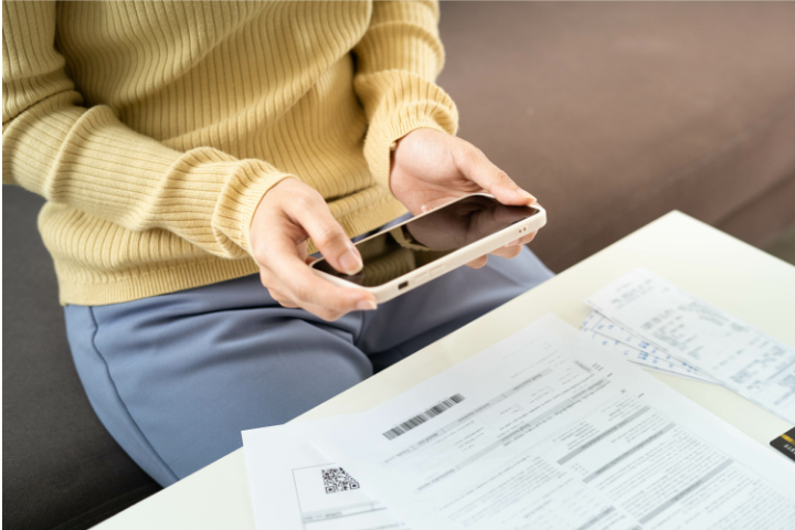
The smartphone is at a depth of 55 cm.
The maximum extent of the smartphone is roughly 14 cm.
